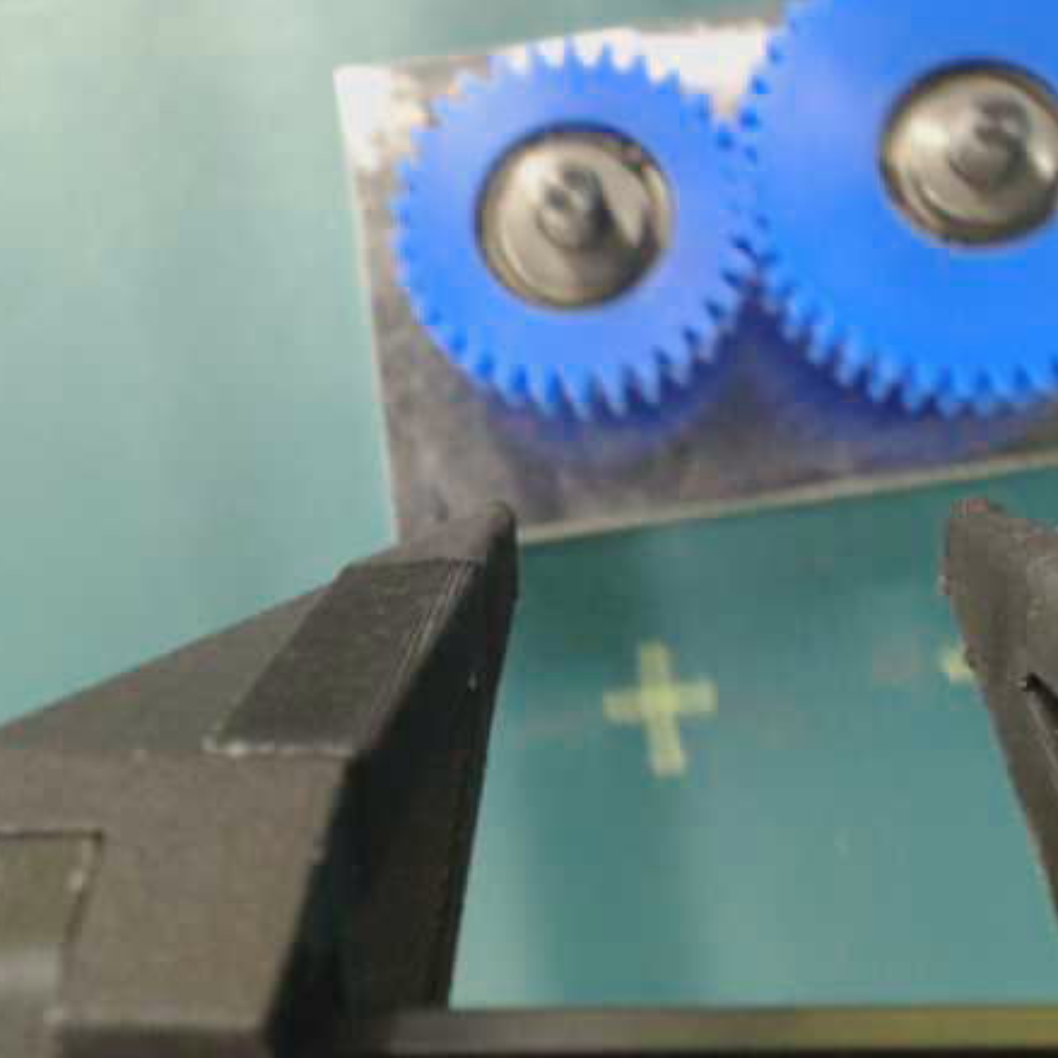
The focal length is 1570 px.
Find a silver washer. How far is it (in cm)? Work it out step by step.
Location: (979, 165)
Opposite edges: (940, 76), (1020, 235)
Apparent size = √((1020 - 940)² + (235 - 76)²) = 178 px
Real size ≈ 3.1 cm
Distance = focal length · real size / apparent size = 1570 · 3.1 / 178 = 27.3 cm
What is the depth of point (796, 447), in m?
0.305
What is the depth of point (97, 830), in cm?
8.2
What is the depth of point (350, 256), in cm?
33.7
